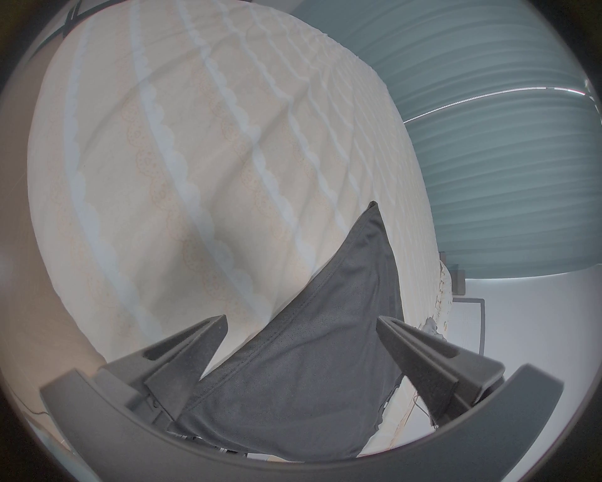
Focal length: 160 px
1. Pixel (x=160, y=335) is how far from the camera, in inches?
3.3 inches.
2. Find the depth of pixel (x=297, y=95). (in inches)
7.3 inches.
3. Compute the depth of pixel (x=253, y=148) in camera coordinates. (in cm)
14.2 centimeters.
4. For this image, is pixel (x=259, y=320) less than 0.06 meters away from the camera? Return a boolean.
False
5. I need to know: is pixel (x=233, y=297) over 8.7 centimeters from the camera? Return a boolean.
True
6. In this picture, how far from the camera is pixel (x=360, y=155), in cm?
28.3 centimeters.
